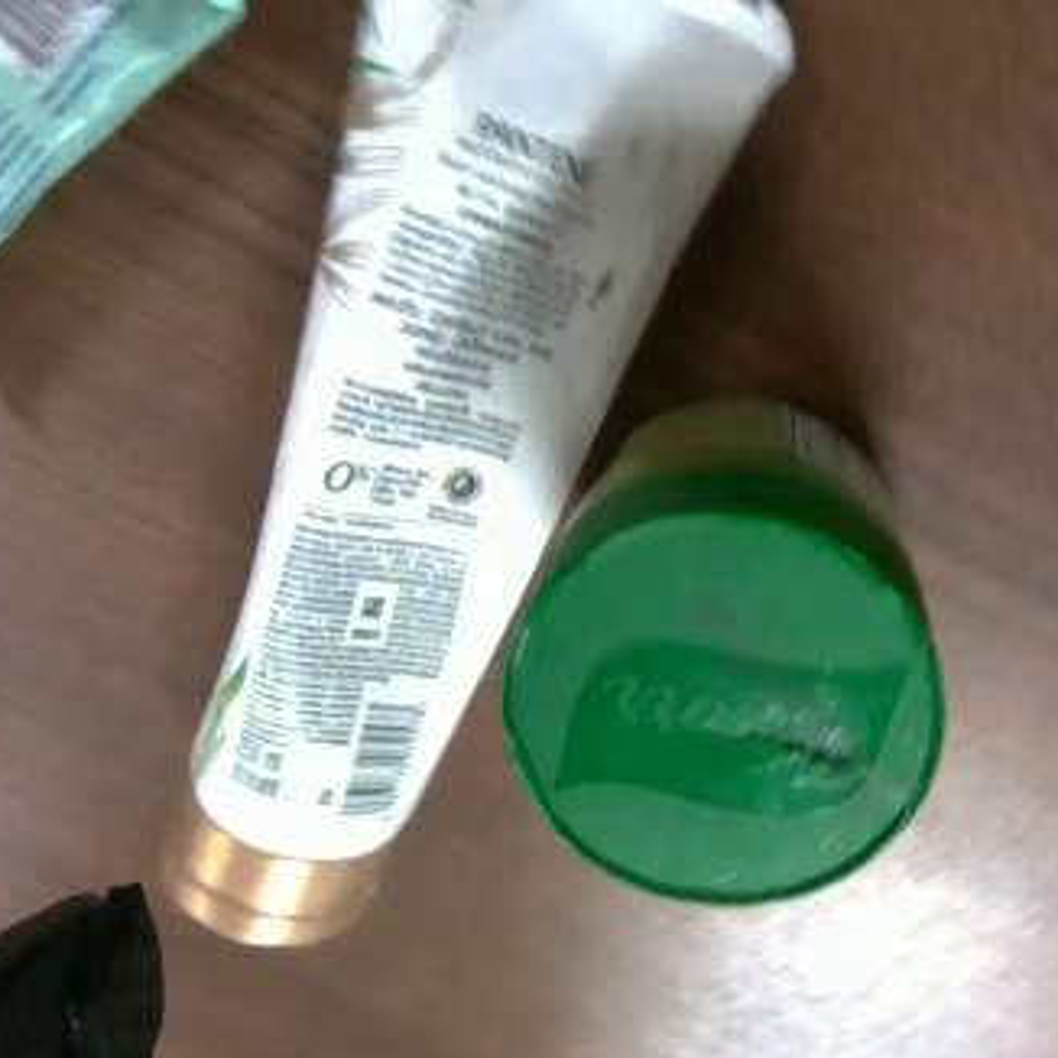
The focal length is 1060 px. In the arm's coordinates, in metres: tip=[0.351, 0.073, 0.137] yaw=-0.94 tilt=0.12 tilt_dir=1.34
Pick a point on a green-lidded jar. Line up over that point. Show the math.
Green-lidded jar: pixel (728, 709)
Spot straight below the gripper: (685, 674)
Error right in the image ≈ 0.006 m
Error up in the image ≈ -0.005 m
Image right, in the arm's axes = (cos(yaw), sin(yaw)) = (cos(-0.94), sin(-0.94)) = (0.590, -0.808)
Image up, in the arm's axes = (-sin(yaw), cos(yaw)) = (0.808, 0.590)
Move = error right × image right + error up × image up = 0.006 × (0.590, -0.808) + (-0.005) × (0.808, 0.590) = (-0.001, -0.008) m
Target = tip + move = (0.351, 0.073) + (-0.001, -0.008) = (0.350, 0.065) m
Length of the move = √((-0.001)² + (-0.008)²) = 0.008 m
Lined up to begin with (within 0.02 m)? 0.008 < 0.02, so yes
